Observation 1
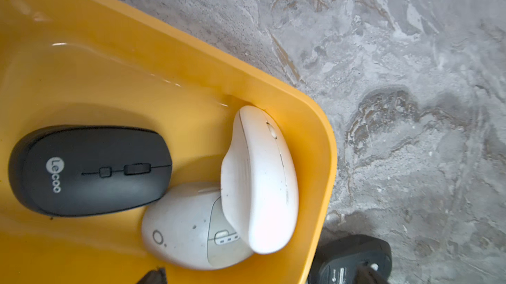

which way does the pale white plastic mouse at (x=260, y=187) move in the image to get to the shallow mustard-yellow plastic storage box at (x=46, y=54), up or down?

up

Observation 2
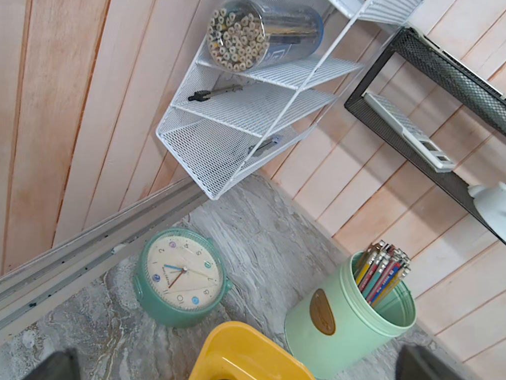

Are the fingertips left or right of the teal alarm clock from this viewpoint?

right

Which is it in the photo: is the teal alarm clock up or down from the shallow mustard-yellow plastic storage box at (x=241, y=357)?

up

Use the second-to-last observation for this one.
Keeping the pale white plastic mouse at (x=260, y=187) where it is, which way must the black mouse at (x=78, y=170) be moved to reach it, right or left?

right

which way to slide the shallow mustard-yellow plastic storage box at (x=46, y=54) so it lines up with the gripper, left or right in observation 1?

right

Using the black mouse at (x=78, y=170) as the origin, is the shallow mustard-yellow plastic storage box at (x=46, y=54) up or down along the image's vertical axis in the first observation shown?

up

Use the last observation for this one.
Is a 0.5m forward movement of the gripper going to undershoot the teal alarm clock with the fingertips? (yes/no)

no

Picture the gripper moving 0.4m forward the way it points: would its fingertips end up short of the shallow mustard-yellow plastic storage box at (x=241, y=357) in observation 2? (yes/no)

no

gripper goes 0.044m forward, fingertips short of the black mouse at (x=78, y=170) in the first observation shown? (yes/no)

yes

